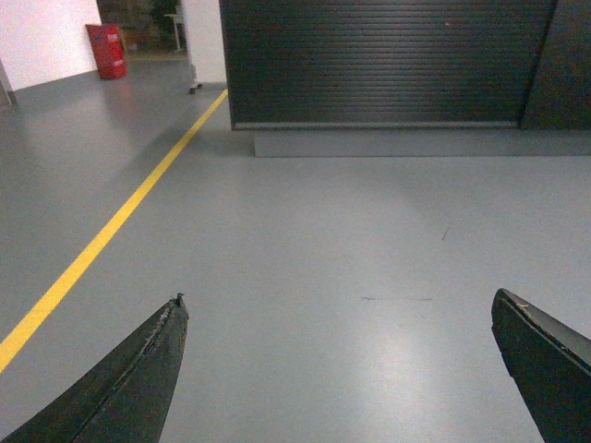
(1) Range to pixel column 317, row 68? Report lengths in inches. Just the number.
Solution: 64
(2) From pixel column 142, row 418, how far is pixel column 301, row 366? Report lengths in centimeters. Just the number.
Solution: 75
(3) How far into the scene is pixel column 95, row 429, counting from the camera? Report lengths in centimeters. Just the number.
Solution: 6
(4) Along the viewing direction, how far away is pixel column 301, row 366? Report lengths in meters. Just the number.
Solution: 0.78
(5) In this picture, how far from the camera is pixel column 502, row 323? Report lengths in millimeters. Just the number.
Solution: 94
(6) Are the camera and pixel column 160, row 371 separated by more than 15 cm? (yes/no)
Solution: no
